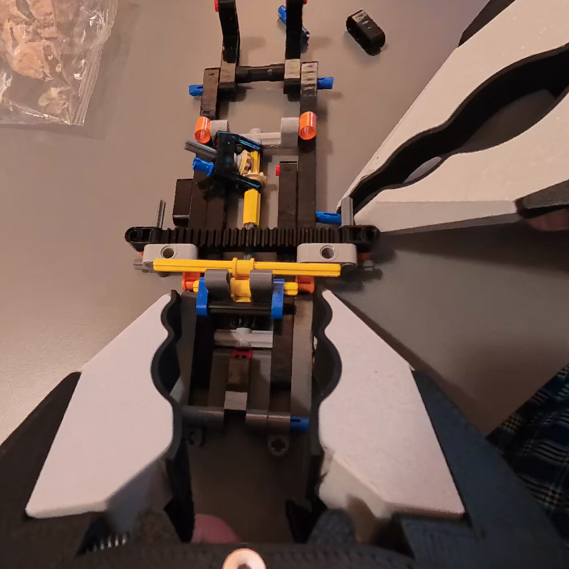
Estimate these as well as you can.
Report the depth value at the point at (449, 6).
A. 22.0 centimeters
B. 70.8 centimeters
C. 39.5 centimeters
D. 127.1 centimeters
A
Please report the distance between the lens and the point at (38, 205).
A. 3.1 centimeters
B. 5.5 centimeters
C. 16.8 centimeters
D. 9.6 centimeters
C
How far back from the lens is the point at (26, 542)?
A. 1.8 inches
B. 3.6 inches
A
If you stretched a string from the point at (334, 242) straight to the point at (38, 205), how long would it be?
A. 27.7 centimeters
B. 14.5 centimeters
B
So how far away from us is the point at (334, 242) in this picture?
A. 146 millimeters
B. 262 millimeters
A
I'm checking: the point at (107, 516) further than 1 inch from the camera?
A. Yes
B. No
A
